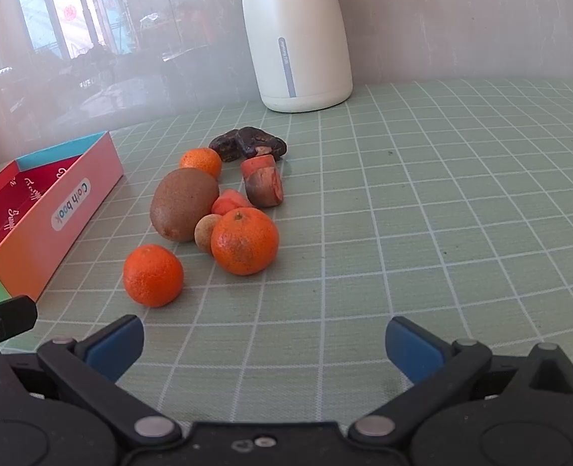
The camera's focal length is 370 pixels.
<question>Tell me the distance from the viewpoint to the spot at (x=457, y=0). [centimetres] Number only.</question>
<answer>44.3</answer>
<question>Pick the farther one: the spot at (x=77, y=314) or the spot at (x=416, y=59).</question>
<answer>spot at (x=416, y=59)</answer>
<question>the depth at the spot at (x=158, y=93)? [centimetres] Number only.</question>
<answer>58.3</answer>
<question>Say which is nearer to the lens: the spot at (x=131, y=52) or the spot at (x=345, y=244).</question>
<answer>spot at (x=345, y=244)</answer>
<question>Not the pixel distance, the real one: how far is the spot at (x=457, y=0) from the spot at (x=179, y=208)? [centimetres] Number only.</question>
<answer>51.0</answer>
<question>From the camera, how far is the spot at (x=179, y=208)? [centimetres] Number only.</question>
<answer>25.3</answer>
